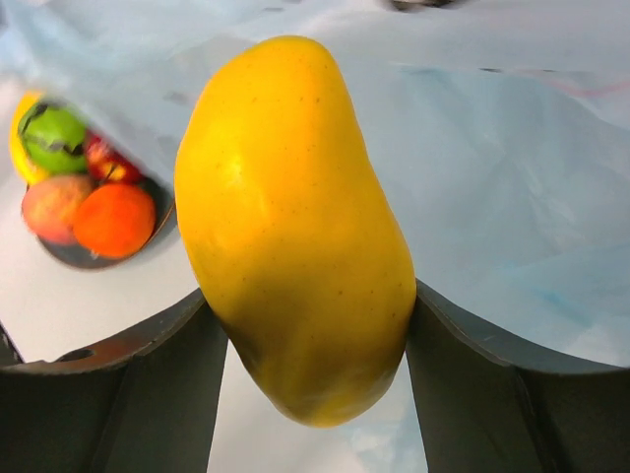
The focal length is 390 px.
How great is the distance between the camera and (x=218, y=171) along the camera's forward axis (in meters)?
0.096

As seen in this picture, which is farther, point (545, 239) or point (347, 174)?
point (545, 239)

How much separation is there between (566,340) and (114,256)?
16.05 inches

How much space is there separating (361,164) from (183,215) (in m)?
0.051

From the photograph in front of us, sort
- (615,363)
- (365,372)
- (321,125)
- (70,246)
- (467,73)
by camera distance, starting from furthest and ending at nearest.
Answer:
(70,246), (467,73), (615,363), (365,372), (321,125)

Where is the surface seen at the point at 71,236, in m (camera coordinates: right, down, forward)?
(-0.249, -0.003, 0.382)

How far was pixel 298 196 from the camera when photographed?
0.095 metres

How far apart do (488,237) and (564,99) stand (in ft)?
0.456

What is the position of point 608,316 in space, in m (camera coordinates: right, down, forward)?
(0.227, 0.061, 0.299)

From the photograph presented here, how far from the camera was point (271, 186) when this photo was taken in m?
0.094

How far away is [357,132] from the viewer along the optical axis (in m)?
0.105

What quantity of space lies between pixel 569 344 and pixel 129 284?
42.9 centimetres

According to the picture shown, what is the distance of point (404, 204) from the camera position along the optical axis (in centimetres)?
34.7

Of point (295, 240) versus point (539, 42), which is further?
point (539, 42)

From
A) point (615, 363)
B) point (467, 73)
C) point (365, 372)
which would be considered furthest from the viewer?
point (467, 73)

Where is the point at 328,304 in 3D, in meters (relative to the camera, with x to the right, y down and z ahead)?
(0.002, 0.017, 0.102)

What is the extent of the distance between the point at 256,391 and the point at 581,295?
0.969 ft

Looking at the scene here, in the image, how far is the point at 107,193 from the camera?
0.364 m

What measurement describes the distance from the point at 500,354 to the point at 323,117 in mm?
66

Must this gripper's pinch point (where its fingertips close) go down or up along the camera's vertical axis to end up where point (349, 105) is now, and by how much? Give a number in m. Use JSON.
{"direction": "up", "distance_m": 0.053}

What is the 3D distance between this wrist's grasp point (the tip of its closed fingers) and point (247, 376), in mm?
262

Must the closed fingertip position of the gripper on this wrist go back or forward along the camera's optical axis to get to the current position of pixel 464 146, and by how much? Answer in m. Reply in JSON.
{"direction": "forward", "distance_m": 0.193}

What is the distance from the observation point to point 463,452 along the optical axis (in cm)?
8.5

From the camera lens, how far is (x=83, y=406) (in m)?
0.055

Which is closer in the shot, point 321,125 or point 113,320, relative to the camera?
point 321,125

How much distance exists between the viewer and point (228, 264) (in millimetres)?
100

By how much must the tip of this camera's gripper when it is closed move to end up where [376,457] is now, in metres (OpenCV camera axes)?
(0.051, 0.172, 0.181)
